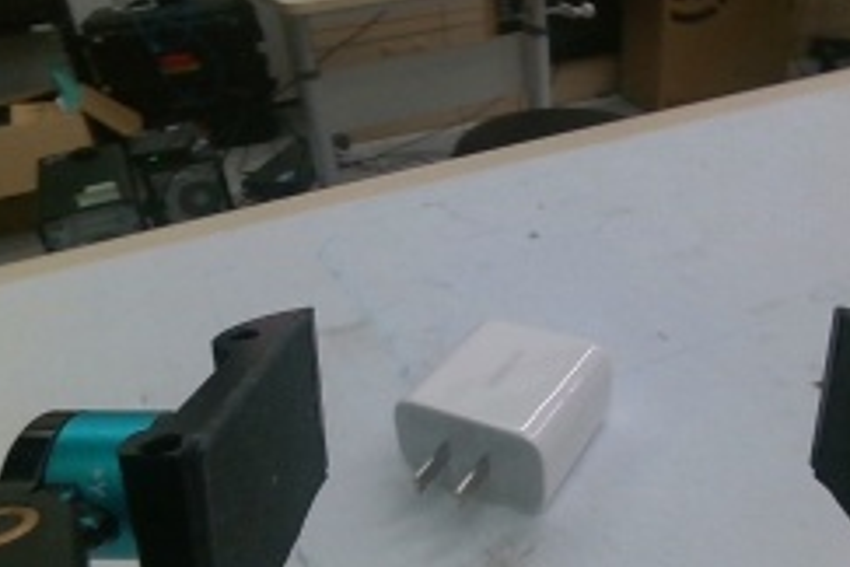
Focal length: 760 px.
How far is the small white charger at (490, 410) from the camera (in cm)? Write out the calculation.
Actual size ≈ 5.3 cm
Opposite edges: (410, 393), (591, 433)
Size in pixels = sqrt((591 - 410)^2 + (433 - 393)^2) = 185 px
Distance from the camera = focal length * actual size / size in pixels = 760 * 5.3 / 185 = 21.8 cm
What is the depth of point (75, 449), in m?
0.078
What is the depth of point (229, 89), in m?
2.392
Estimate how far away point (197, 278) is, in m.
0.341
